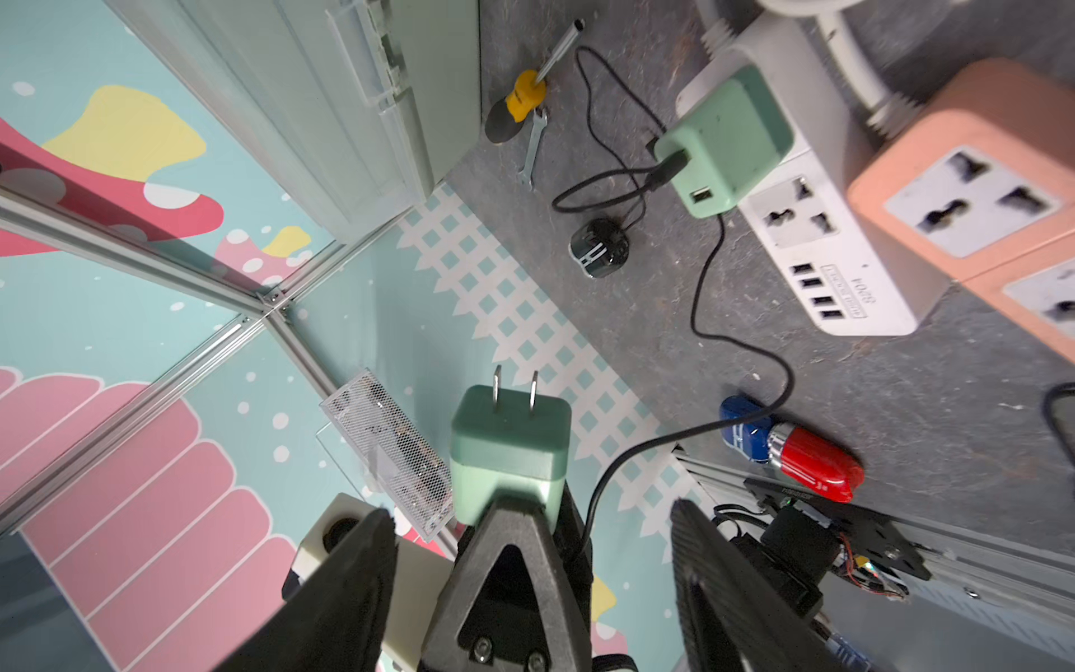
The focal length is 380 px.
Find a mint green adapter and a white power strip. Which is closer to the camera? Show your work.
Mint green adapter: pixel (733, 134), depth ≈ 15.6 cm
White power strip: pixel (868, 288), depth ≈ 18.7 cm
Comparison: 15.6 < 18.7
Closer: mint green adapter
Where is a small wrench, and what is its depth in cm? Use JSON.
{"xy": [524, 173], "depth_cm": 45.6}
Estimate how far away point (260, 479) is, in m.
0.697
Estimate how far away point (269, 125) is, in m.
0.274
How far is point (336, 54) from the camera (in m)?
0.256
